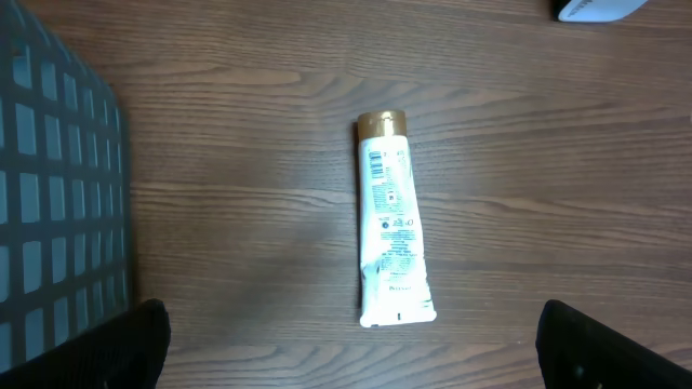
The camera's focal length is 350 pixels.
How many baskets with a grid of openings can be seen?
One
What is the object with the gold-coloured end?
A white squeeze tube
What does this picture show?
A white tube with a gold cap lies on a brown wood-grain surface between dark gripper tips, with part of a dark grid-patterned basket on the left and part of another object at the top right.
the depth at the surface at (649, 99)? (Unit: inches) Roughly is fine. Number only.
16
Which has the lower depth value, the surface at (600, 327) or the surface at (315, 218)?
surface at (600, 327)
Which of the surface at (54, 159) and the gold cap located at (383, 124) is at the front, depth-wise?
surface at (54, 159)
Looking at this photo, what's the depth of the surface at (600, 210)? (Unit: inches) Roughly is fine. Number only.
16
